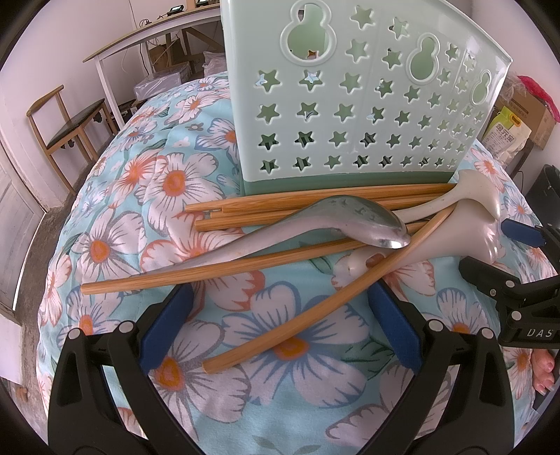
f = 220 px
Would you say the point at (439, 341) is behind the metal spoon at (350, 217), depth-wise, from the camera's view? True or false?
False.
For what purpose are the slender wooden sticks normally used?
Picking up food
how far away is the point at (465, 237) from the camera in this shot
About 11.0 cm.
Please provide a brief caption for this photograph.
Utensils lying before a robotic gripper
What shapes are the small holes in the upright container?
Most of the small holes are shaped like five-pointed stars.
